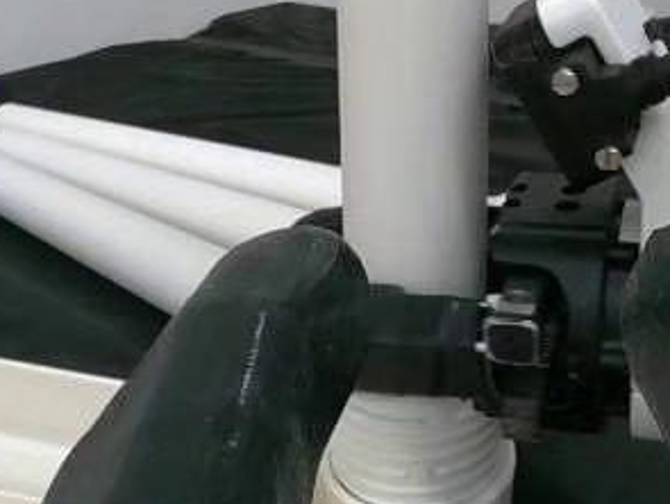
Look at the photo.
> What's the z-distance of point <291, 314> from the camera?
It's roughly 7.9 centimetres from the lens.
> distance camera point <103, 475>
The depth is 6.4 centimetres.
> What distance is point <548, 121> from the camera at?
It's roughly 19.1 centimetres from the lens.
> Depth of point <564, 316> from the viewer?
About 20.9 centimetres from the camera.
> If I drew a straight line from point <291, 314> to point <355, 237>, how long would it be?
Somewhere around 14.5 centimetres.
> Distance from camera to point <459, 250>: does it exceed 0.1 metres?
Yes.
